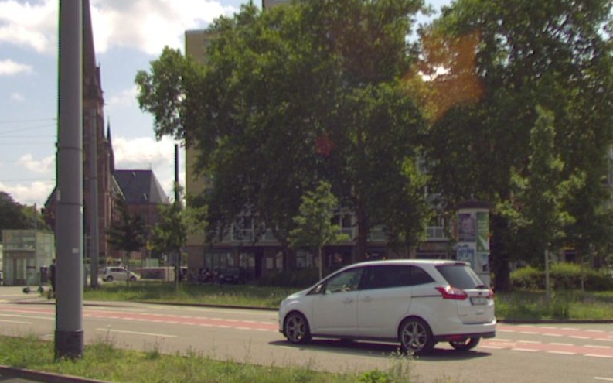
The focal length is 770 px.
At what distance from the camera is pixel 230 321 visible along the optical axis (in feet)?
78.2

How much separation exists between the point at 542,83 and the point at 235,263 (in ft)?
130

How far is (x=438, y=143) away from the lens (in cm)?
4032

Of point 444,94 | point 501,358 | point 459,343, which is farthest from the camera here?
point 444,94

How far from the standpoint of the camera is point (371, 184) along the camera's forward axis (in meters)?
40.8

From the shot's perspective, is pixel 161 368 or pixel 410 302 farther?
pixel 410 302

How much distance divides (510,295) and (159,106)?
4175 cm

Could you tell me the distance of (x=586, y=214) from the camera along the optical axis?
36.4 metres

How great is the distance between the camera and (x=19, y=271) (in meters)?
59.5

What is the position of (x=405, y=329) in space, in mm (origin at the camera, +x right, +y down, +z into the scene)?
(1714, 2348, 13348)

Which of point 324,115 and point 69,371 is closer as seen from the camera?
point 69,371

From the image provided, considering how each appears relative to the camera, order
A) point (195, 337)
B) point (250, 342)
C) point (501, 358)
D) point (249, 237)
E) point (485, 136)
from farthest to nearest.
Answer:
point (249, 237), point (485, 136), point (195, 337), point (250, 342), point (501, 358)

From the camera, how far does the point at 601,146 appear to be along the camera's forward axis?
4043 centimetres

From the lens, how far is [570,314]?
75.9 feet

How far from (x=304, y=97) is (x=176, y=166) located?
2096cm

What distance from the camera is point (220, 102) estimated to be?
167 feet

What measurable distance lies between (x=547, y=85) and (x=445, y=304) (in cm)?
2581

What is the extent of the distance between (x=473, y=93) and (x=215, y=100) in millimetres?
17962

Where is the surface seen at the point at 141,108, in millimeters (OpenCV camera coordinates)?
(-11499, -5549, 53597)

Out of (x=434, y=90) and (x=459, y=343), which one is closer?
(x=459, y=343)

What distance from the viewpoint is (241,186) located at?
182 feet

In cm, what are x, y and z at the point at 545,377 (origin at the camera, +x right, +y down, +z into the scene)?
(337, 255, 1086)

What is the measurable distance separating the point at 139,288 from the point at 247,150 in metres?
10.4
